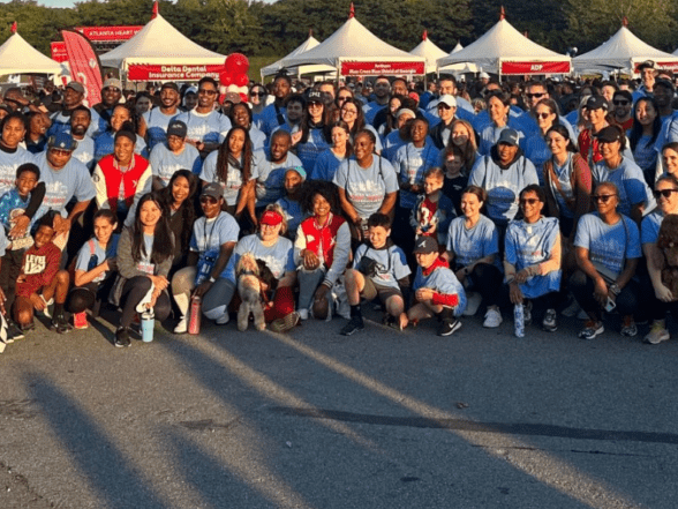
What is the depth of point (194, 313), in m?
7.070
